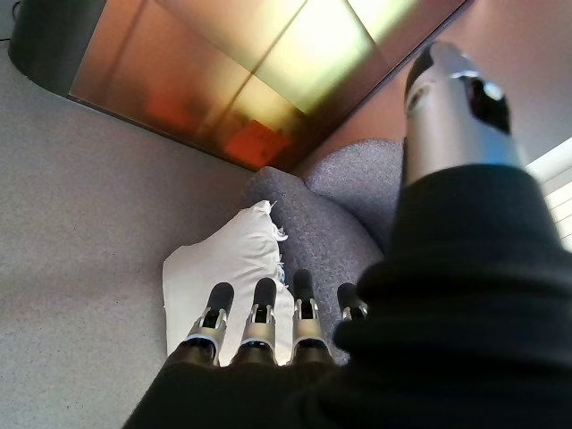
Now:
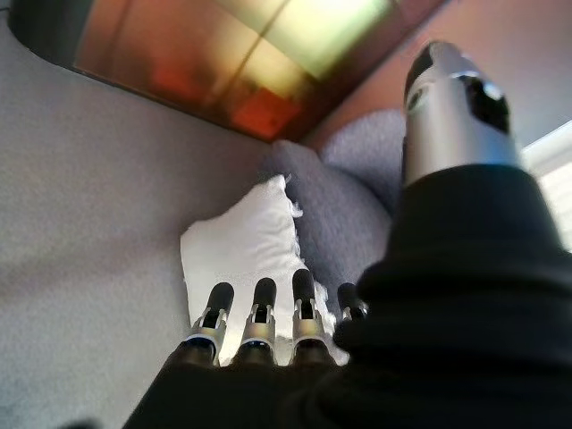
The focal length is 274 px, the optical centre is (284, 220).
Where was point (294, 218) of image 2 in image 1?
[278, 242]
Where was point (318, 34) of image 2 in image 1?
[306, 74]
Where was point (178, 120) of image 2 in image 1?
[169, 148]
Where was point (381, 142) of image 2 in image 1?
[365, 171]
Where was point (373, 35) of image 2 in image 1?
[356, 76]
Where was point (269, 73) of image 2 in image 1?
[259, 107]
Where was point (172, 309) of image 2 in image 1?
[149, 337]
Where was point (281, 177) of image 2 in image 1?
[266, 201]
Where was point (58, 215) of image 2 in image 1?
[38, 236]
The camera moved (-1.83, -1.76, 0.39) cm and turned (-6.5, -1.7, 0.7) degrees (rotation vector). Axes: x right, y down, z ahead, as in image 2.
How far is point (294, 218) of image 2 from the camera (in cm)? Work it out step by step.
Same point in image 1: (278, 242)
Lens distortion: small
Corrected for the turn = (278, 242) rotated by (6.5, 1.7, -0.7) degrees = (286, 211)
Parallax in x = 286 - 294 = -8 px, too small to triangulate
Estimated depth ≈ 75.6 cm
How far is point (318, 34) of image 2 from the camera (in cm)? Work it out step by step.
Same point in image 1: (306, 74)
Lens distortion: small
Corrected for the turn = (306, 74) rotated by (6.5, 1.7, -0.7) degrees = (314, 30)
Parallax in x = 314 - 318 = -4 px, too small to triangulate
Estimated depth ≈ 115.7 cm
